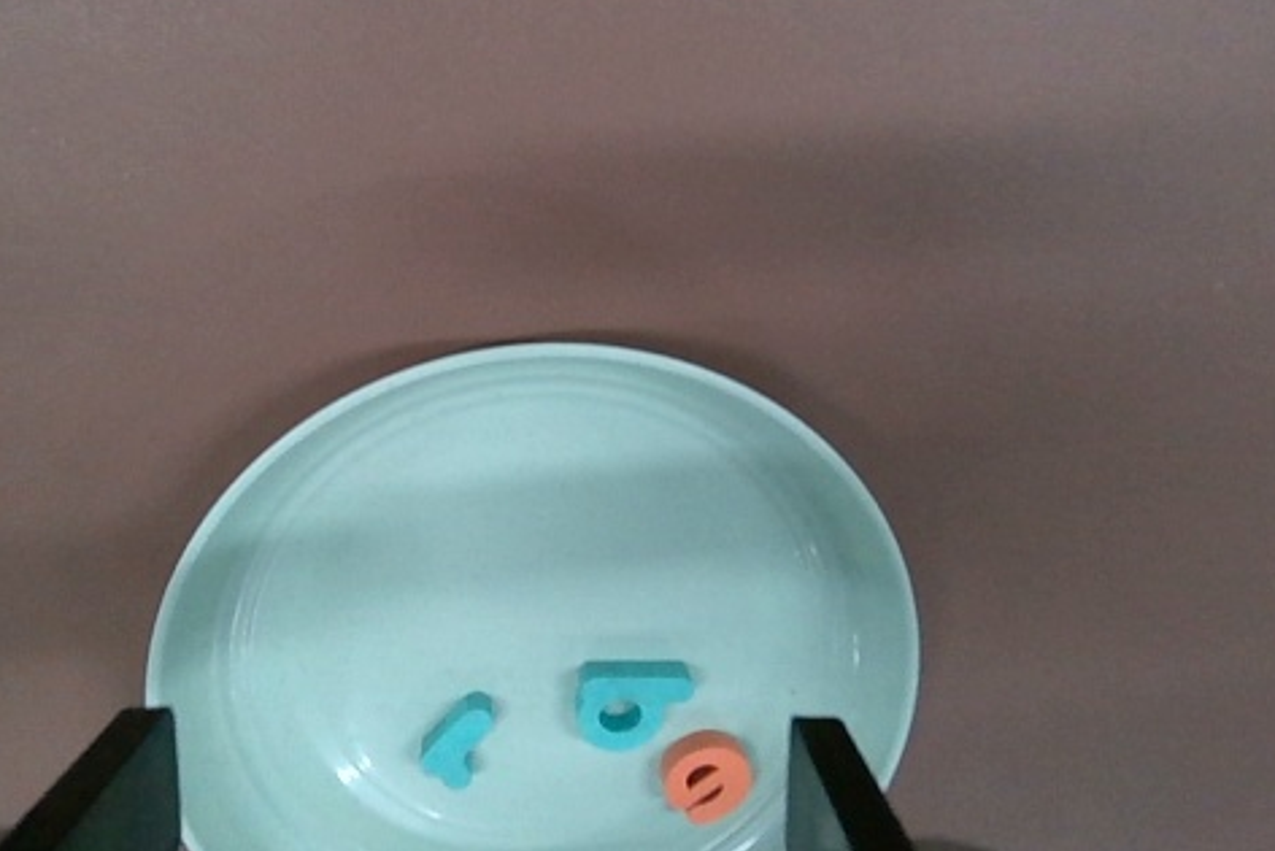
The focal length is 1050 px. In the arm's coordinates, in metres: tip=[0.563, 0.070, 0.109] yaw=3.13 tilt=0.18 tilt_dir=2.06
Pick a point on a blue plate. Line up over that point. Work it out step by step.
Blue plate: pixel (490, 522)
Where the gripper would land: (475, 473)
Error right in the image ≈ 0.004 m
Error up in the image ≈ -0.014 m
Image right, in the arm's axes = (cos(yaw), sin(yaw)) = (cos(3.13), sin(3.13)) = (-1.000, 0.012)
Image up, in the arm's axes = (-sin(yaw), cos(yaw)) = (-0.012, -1.000)
Move = error right × image right + error up × image up = 0.004 × (-1.000, 0.012) + (-0.014) × (-0.012, -1.000) = (-0.004, 0.014) m
Goal = tip + move = (0.563, 0.070) + (-0.004, 0.014) = (0.559, 0.084) m
Distance to move = √((-0.004)² + 0.014²) = 0.015 m
Lined up before moving (within 0.02 m)? 0.015 < 0.02, so yes
